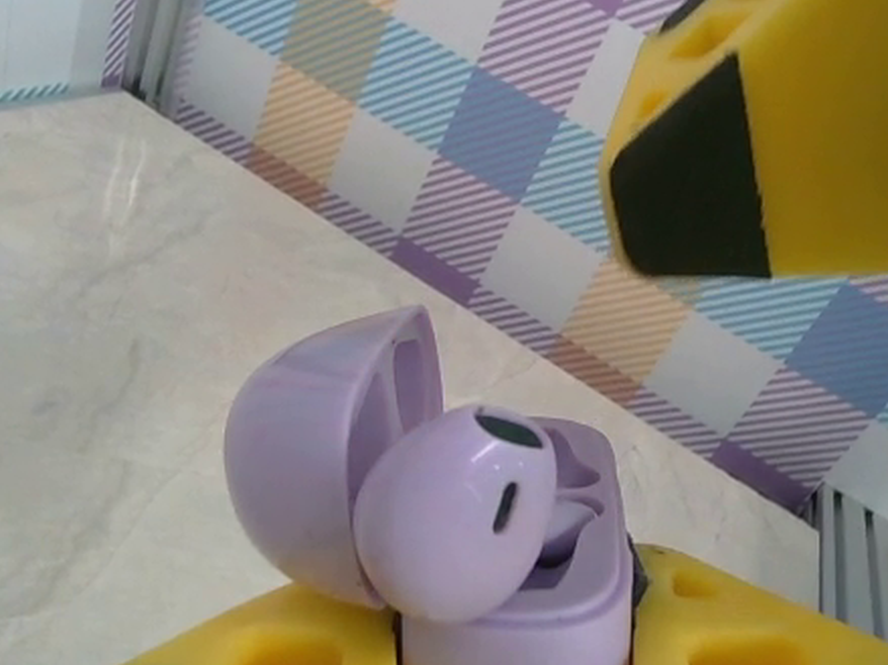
Input: Depth of the lilac earbud at (456, 502) from the viewer? Answer in a sentence.
Output: The distance between the lens and the lilac earbud at (456, 502) is 5.6 centimetres.
Input: The lilac earbud at (456, 502) — how wide is it in reality? Answer in a sentence.
Output: The breadth of the lilac earbud at (456, 502) is about 1.5 centimetres.
